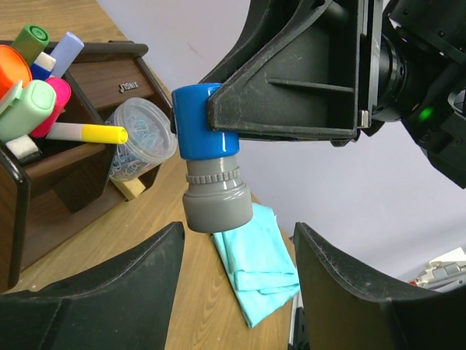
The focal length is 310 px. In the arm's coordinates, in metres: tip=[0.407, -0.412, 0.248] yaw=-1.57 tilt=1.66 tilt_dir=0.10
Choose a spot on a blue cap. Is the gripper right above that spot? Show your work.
Blue cap: at (199, 143)
Spot straight below the gripper: (238, 229)
Gap right in the image ≈ -0.042 m
Gap up in the image ≈ 0.010 m
Image right, in the arm's axes = (cos(yaw), sin(yaw)) = (cos(-1.57), sin(-1.57)) = (0.001, -1.000)
Image up, in the arm's axes = (-sin(yaw), cos(yaw)) = (1.000, 0.001)
Move = gap right · image right + gap up · image up = -0.042 · (0.001, -1.000) + 0.010 · (1.000, 0.001) = (0.010, 0.042) m
Goal = tip + move = (0.407, -0.412) + (0.010, 0.042) = (0.417, -0.370) m
Length of the move = √(0.010² + 0.042²) = 0.043 m
Lined up (within 0.02 m)? 0.043 ≥ 0.02, so no
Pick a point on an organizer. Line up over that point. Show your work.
Organizer: at (52, 196)
Spot straight below the gripper: (238, 229)
Gap right in the image ≈ -0.054 m
Gap up in the image ≈ 0.095 m
Image right, in the arm's axes = (cos(yaw), sin(yaw)) = (cos(-1.57), sin(-1.57)) = (0.001, -1.000)
Image up, in the arm's axes = (-sin(yaw), cos(yaw)) = (1.000, 0.001)
Move = gap right · image right + gap up · image up = -0.054 · (0.001, -1.000) + 0.095 · (1.000, 0.001) = (0.095, 0.054) m
Goal = tip + move = (0.407, -0.412) + (0.095, 0.054) = (0.502, -0.358) m
Length of the move = √(0.095² + 0.054²) = 0.109 m
Lined up before moving (within 0.02 m)? 0.109 ≥ 0.02, so no
